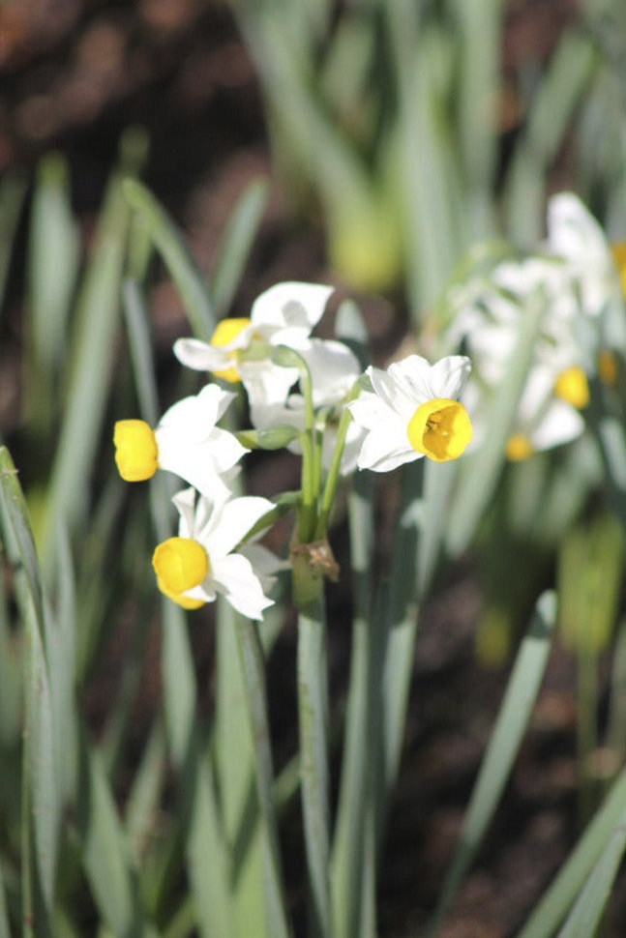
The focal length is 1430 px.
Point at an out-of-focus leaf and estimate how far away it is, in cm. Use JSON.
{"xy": [174, 258], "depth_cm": 31.0}
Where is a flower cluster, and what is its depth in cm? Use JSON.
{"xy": [294, 419], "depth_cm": 28.0}
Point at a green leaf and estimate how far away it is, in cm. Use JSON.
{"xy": [501, 747], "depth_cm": 31.0}
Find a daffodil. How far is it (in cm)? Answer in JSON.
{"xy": [259, 337], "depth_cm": 28.2}
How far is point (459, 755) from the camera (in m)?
0.430
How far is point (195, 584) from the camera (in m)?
0.257
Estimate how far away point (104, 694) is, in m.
0.440
